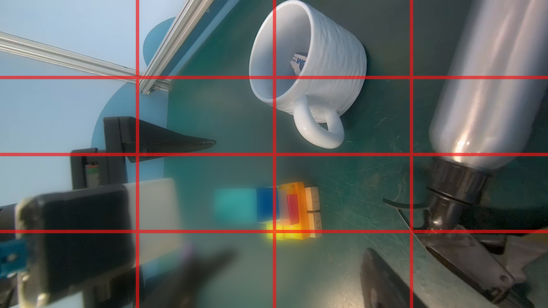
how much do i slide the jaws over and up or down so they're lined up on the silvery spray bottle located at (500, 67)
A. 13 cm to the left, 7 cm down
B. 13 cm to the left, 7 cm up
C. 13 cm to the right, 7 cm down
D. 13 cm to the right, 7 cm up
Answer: D
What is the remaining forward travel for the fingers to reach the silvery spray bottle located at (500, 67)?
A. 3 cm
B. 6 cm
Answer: B
